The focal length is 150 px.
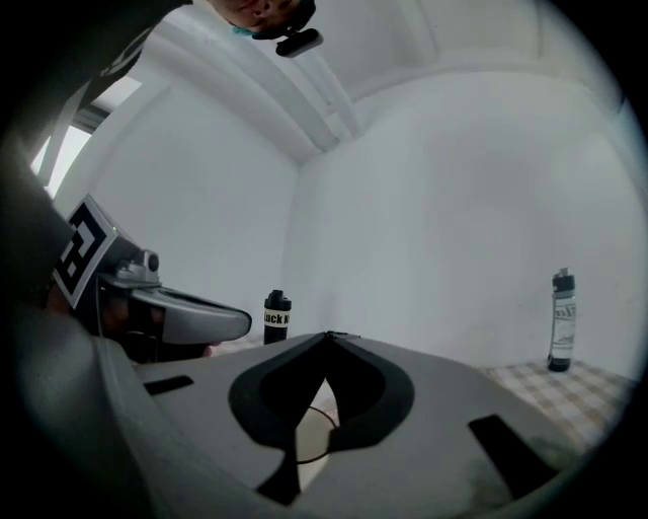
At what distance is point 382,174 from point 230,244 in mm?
751

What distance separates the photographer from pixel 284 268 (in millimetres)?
834

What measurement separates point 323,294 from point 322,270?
0.108 metres

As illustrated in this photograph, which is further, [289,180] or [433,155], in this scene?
[289,180]

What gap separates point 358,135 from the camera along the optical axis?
2.501 feet

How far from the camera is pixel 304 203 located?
2.860 feet

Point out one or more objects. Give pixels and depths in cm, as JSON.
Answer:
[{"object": "black bottle", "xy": [277, 316], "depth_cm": 43.1}]

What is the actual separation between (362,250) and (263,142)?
0.893 meters

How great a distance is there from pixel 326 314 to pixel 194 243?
609 mm

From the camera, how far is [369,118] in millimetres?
759

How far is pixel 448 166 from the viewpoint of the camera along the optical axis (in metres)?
0.450

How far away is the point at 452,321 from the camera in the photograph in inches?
14.03

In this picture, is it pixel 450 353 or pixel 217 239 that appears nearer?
pixel 450 353

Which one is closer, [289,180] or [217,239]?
[217,239]

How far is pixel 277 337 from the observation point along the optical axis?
0.423 m

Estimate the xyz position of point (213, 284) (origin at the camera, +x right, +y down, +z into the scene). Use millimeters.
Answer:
(-462, 118, 541)

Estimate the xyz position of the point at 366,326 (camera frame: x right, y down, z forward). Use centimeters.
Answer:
(14.6, 25.5, 50.6)

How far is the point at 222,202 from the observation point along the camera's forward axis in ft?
1.950
